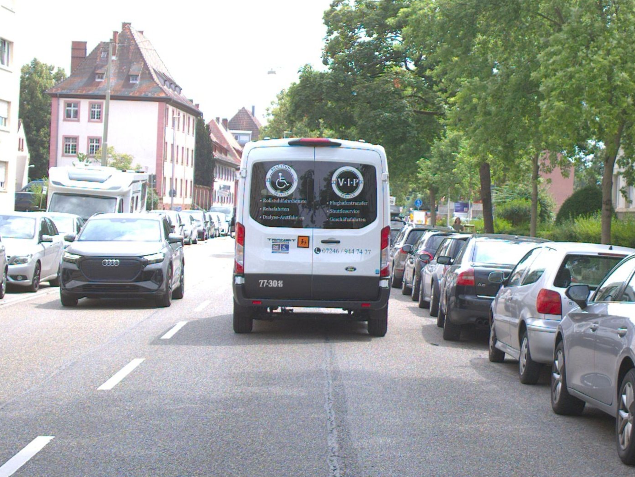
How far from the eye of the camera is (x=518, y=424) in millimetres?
12178

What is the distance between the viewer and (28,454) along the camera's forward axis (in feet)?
33.2

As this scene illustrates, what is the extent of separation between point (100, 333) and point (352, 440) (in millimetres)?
10912

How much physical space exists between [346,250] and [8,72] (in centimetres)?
5331

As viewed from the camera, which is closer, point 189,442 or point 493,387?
point 189,442

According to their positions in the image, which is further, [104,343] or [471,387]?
[104,343]

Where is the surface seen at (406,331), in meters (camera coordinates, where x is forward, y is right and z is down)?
(22.20, 1.26, 1.30)

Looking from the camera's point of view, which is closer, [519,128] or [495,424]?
[495,424]

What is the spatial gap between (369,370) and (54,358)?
12.1 feet

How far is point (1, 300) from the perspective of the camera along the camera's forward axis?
94.1 feet

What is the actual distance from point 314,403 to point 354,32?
160ft

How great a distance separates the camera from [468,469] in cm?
964

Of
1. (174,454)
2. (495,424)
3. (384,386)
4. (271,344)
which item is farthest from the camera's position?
(271,344)

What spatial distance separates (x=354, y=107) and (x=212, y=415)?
52182 mm

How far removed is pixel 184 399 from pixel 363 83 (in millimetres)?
46795

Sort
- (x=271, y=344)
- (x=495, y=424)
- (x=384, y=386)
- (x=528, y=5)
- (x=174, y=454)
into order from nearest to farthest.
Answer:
(x=174, y=454) < (x=495, y=424) < (x=384, y=386) < (x=271, y=344) < (x=528, y=5)

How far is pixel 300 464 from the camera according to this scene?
9599mm

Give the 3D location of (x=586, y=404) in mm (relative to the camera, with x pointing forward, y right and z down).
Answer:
(12578, 2165, 1325)

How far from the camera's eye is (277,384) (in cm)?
1444

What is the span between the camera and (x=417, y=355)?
18.2 m

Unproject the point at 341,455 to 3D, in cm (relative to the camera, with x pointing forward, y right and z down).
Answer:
(1001, 15, 138)

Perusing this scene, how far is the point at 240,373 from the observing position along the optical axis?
50.6ft

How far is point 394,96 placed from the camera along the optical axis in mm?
58072
